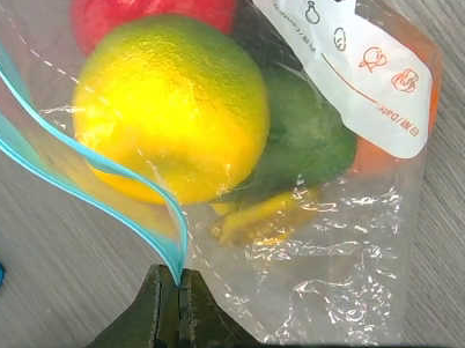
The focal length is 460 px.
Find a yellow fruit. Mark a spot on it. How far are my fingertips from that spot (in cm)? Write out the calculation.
Where the fingertips would meet: at (178, 277), depth ≈ 14.9 cm
Yellow fruit: at (170, 97), depth ≈ 15.2 cm
Forward = object depth - fingertip depth = 15.2 - 14.9 = 0.3 cm
Right of the fingertips ≈ -0.3 cm
Down from the fingertips ≈ -6.0 cm
Total distance = sqrt(forward^2 + right^2 + down^2) = sqrt(0.3^2 + (-0.3)^2 + (-6.0)^2) = 6.0 cm
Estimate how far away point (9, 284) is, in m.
0.487
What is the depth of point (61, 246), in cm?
43.5
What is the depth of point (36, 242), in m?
0.448
